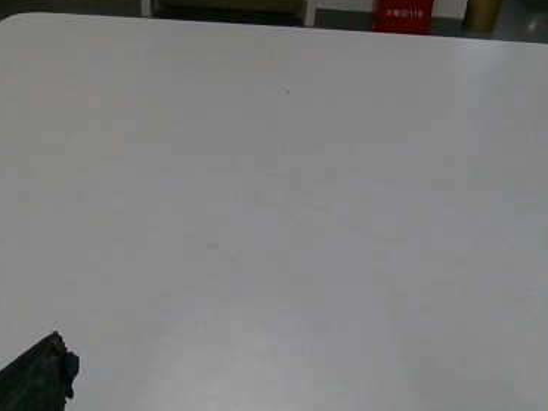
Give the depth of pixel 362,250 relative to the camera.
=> 28.7 cm
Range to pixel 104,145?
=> 37.9 cm
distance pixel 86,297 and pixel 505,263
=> 19.4 cm
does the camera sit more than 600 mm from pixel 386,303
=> no
